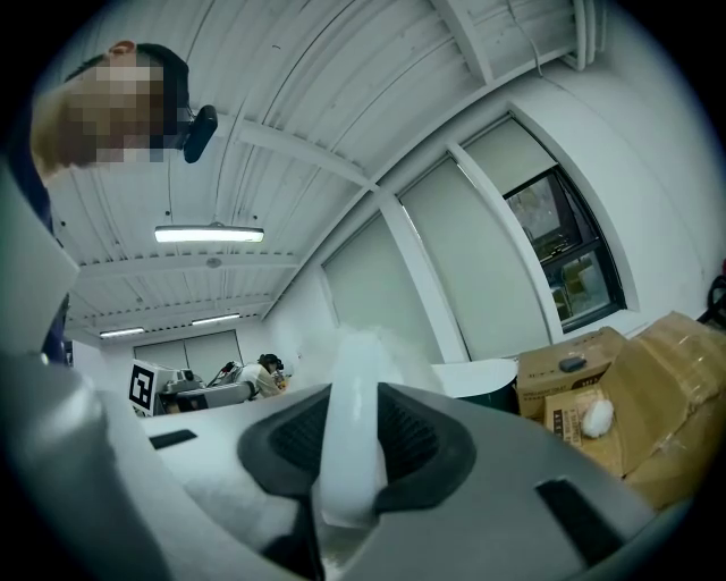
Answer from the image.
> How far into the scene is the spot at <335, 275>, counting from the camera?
approx. 279 cm
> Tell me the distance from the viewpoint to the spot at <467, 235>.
approx. 146 cm
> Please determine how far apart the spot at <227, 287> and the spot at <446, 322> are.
approx. 379 cm
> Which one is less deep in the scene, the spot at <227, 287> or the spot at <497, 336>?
the spot at <497, 336>
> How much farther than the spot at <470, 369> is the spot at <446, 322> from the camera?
approx. 25 cm
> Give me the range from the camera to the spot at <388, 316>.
approx. 217 cm
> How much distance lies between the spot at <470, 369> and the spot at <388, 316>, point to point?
approx. 113 cm
